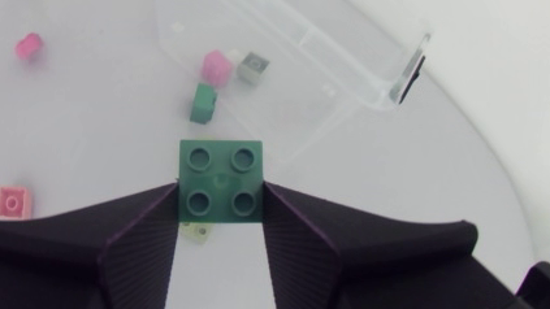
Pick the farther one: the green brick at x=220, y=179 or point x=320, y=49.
Point x=320, y=49
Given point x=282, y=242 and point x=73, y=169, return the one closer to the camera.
Point x=282, y=242
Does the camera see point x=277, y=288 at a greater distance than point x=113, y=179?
No
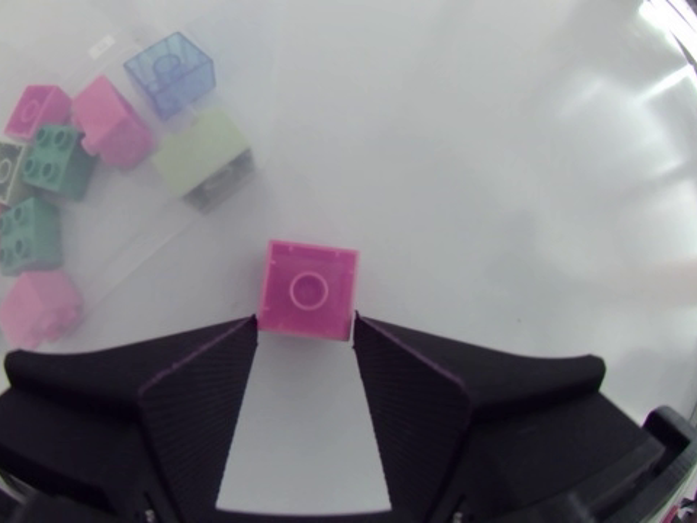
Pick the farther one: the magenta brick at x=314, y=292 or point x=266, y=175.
Point x=266, y=175
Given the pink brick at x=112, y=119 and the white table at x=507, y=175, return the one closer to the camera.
The pink brick
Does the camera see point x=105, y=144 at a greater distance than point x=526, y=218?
No
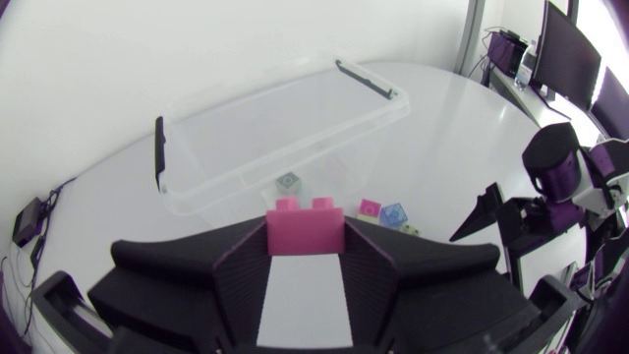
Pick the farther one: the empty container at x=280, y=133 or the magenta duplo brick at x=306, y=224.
The empty container
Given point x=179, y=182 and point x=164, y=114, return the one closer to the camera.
Point x=179, y=182
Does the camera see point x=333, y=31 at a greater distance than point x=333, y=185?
Yes
